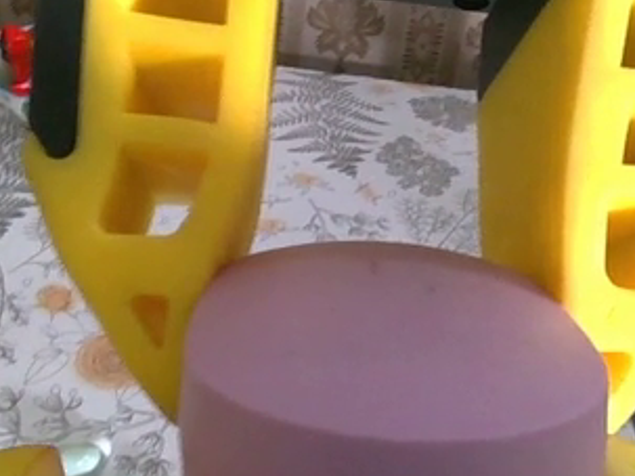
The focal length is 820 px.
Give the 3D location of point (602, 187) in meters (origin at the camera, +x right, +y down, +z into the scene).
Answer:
(0.031, -0.006, 0.090)

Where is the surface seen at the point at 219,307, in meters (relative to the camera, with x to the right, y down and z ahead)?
(-0.010, 0.007, 0.081)

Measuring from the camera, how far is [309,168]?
22.05 inches

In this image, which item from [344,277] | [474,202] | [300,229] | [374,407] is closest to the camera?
[374,407]

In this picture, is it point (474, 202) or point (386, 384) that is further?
point (474, 202)

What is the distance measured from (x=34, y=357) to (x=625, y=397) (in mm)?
351

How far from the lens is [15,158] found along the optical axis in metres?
0.532

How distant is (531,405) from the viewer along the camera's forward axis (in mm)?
69

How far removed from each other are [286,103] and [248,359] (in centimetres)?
56.9

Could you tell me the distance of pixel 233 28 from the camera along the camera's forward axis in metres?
0.087

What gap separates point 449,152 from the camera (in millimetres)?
598

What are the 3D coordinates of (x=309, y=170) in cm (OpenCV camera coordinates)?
(-0.6, -4.6, 55.8)

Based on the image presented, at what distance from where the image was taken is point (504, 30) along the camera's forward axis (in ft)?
0.400

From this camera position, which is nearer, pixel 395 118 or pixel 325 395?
pixel 325 395

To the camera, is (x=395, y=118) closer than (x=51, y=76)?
No

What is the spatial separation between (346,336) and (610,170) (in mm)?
37

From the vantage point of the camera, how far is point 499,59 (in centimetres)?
12.3

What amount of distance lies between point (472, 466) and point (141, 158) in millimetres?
51

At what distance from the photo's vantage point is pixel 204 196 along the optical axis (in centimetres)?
9.0

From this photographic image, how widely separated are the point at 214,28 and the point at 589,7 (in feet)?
0.134

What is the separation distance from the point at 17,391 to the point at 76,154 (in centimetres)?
32.4

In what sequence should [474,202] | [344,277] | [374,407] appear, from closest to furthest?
[374,407]
[344,277]
[474,202]

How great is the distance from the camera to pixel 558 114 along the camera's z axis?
3.63 inches
